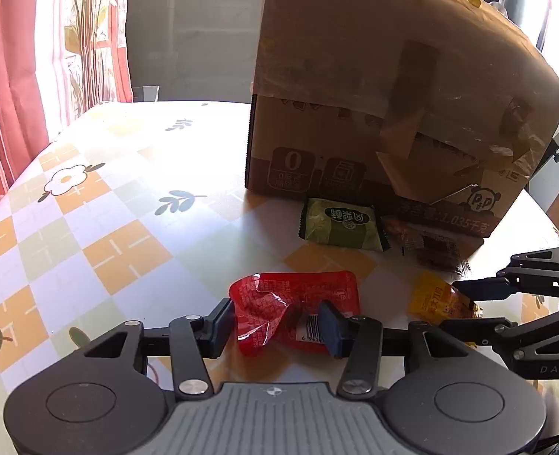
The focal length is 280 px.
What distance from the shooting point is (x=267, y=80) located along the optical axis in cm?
18.1

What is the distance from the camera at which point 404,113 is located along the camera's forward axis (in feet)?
0.590

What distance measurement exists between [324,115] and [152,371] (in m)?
0.207

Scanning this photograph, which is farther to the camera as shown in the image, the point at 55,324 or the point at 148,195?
the point at 148,195

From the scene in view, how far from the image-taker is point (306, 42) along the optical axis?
0.159 metres

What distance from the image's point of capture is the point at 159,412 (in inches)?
1.81

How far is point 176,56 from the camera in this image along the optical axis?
1114 mm

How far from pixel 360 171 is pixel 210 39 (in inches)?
51.25

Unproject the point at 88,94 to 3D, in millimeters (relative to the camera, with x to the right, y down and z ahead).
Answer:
(-395, -283, 427)

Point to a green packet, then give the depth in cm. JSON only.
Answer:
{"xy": [342, 226], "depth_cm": 21.7}

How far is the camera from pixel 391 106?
0.594 feet

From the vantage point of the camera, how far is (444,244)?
24.6 centimetres

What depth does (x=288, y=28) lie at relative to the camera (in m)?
0.153

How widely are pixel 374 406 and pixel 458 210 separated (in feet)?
0.856

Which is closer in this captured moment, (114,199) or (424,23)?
(424,23)

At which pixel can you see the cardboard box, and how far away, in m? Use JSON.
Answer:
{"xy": [392, 118], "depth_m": 0.186}

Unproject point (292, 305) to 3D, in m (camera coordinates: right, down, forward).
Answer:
(0.008, 0.044, 0.154)

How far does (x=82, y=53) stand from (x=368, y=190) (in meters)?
0.565

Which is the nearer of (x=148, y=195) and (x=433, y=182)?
(x=433, y=182)

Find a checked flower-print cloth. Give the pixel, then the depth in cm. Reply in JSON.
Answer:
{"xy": [107, 218], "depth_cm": 20.5}

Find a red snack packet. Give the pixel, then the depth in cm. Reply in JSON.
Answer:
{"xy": [294, 304], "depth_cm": 15.5}
